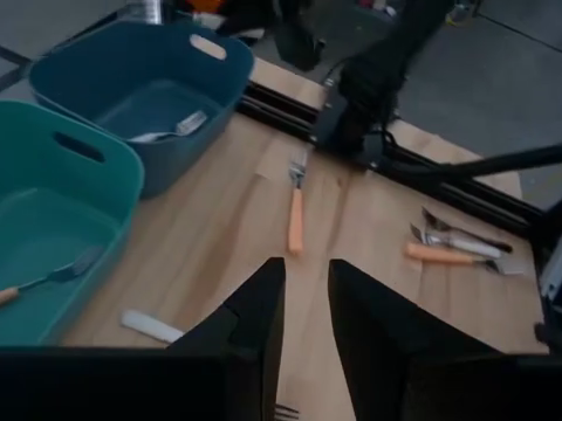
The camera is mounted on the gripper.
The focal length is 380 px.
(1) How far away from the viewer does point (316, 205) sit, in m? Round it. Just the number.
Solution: 0.56
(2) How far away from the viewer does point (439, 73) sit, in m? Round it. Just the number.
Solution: 2.75
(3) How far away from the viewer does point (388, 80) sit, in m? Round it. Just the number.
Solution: 0.54
